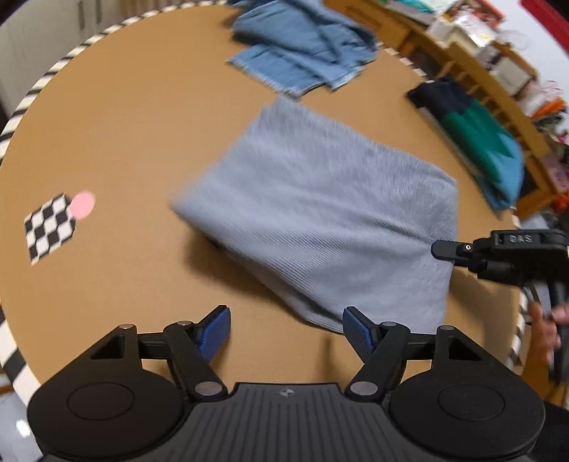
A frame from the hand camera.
The spot at pixel (290, 313) sits 180 millimetres from the camera.
The z-distance from the camera to the spot at pixel (419, 149) is 320 millimetres.
Measured point to point, the spot at pixel (419, 149) and the spot at pixel (330, 347) are 292 millimetres apart.
The image puts the spot at pixel (394, 333) at a depth of 91 millimetres.
